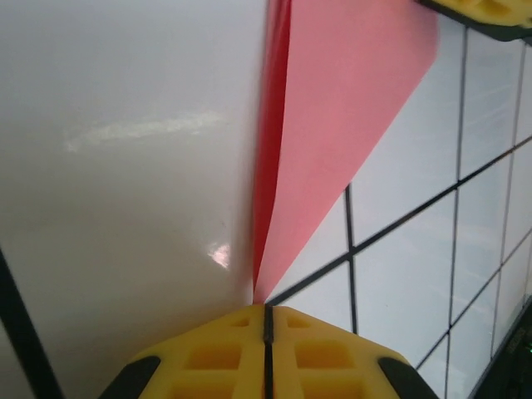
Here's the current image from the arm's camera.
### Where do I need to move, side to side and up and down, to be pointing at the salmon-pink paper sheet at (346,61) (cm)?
Move 2.5 cm right and 6.6 cm up to align with the salmon-pink paper sheet.

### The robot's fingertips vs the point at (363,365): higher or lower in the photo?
The robot's fingertips are higher in the photo.

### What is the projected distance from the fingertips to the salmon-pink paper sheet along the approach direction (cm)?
Approx. 4.9 cm.

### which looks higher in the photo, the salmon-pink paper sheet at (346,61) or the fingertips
The salmon-pink paper sheet at (346,61) is higher in the photo.

